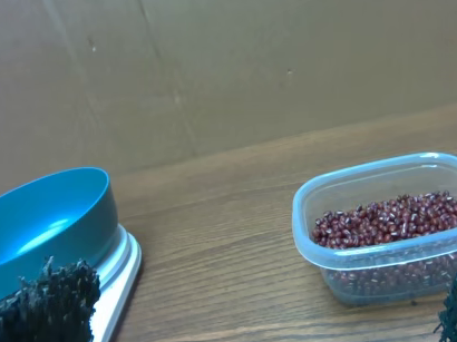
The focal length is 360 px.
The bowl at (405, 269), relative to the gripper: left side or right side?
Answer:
right
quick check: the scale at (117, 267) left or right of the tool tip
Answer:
left
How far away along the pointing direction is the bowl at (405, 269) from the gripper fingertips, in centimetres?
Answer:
13.1
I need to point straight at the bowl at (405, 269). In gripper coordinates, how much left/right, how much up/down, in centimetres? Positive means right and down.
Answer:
(9.2, 11.6)
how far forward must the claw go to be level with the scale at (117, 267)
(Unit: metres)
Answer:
0.208
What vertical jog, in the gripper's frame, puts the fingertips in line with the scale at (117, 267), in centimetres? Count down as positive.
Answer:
18.8
